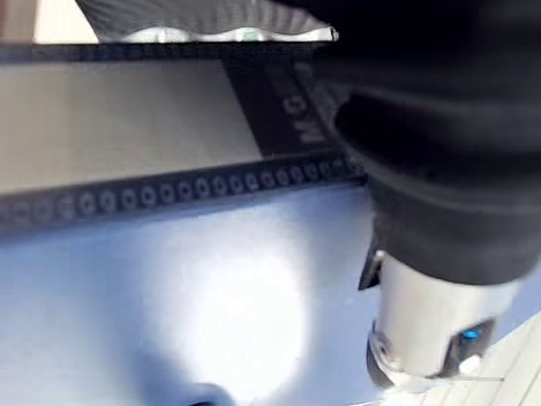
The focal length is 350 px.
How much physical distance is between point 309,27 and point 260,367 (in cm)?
14.5

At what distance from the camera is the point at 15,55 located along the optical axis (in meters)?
0.077

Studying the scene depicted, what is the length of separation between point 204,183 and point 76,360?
115 millimetres

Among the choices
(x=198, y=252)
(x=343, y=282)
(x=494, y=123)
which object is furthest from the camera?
(x=343, y=282)

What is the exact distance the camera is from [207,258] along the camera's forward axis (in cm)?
9.1

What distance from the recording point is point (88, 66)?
0.077m

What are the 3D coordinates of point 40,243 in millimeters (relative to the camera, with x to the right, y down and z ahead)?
(-45, 8, 68)

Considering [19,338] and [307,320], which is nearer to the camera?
[19,338]

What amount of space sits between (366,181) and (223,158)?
0.090ft

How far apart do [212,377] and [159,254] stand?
98 millimetres

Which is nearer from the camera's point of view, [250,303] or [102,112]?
[102,112]

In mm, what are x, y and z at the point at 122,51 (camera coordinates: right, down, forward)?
(-34, -35, 81)

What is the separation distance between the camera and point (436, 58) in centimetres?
6.4

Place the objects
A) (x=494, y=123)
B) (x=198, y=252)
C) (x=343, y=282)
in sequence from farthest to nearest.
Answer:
(x=343, y=282)
(x=198, y=252)
(x=494, y=123)

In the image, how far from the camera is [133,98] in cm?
7.4

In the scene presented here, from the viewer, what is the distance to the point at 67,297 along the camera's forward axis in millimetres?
81

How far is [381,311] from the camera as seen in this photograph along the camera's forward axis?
7.7 centimetres

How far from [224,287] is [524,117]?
8.8cm

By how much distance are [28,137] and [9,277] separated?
29 millimetres

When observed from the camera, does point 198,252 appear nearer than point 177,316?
Yes

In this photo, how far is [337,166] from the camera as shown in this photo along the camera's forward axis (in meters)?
0.069

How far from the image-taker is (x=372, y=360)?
0.264 ft

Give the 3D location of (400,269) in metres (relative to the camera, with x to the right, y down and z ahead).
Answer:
(0.023, 0.012, 0.062)
